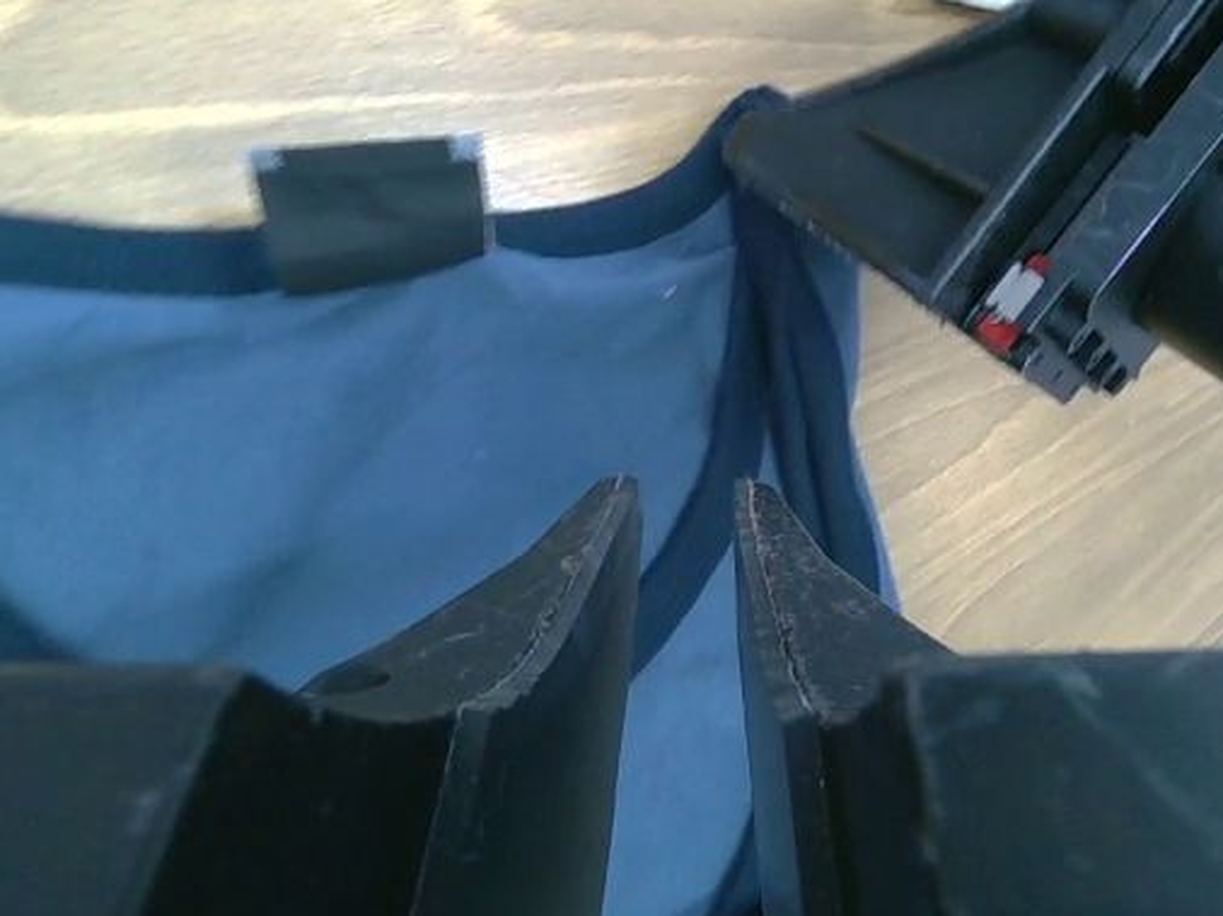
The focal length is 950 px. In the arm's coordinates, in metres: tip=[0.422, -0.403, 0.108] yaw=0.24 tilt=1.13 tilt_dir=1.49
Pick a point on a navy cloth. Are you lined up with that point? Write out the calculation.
Navy cloth: pixel (201, 465)
Spot straight below the gripper: (501, 509)
Error right in the image ≈ -0.062 m
Error up in the image ≈ 0.009 m
Image right, in the arm's axes = (cos(yaw), sin(yaw)) = (cos(0.24), sin(0.24)) = (0.971, 0.238)
Image up, in the arm's axes = (-sin(yaw), cos(yaw)) = (-0.238, 0.971)
Move = error right × image right + error up × image up = -0.062 × (0.971, 0.238) + 0.009 × (-0.238, 0.971) = (-0.062, -0.006) m
New position = tip + move = (0.422, -0.403) + (-0.062, -0.006) = (0.360, -0.409) m
Length of the move = √((-0.062)² + (-0.006)²) = 0.062 m
Lined up (within 0.02 m)? 0.062 ≥ 0.02, so no
